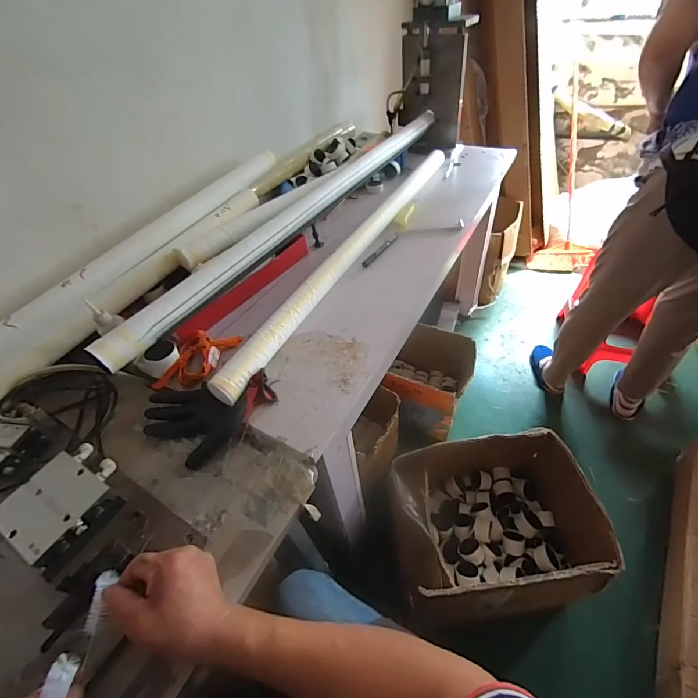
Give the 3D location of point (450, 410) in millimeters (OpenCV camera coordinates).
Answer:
(330, 193, 1168)

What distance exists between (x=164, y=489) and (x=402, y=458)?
0.524 meters

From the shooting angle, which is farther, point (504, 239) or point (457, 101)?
point (504, 239)

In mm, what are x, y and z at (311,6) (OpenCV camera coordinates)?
(-115, -1056, 1040)

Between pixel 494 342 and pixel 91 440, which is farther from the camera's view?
pixel 494 342

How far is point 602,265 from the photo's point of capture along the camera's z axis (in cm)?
89.3

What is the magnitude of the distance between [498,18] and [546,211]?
3.458ft

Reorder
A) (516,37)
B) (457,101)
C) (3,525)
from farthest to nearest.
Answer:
(516,37) → (457,101) → (3,525)

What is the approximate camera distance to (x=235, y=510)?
1.678 feet

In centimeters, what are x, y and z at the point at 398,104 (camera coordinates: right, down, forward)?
(18.9, -92.0, 127.5)

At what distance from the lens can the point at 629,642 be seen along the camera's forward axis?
88.1 cm

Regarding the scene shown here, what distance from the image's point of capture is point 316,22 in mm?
1081

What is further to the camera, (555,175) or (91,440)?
(555,175)

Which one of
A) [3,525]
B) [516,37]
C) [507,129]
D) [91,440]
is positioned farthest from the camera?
[507,129]

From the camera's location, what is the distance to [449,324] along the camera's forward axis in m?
1.689

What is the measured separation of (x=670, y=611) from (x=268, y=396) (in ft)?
3.736

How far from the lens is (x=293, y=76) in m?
1.091

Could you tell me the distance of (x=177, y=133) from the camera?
86.9 centimetres

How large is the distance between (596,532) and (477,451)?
368 mm

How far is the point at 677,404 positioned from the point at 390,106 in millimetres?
1588

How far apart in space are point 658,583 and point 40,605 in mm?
1339

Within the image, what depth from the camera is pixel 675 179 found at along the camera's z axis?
2.067ft

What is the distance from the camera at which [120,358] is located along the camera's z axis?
0.551 meters
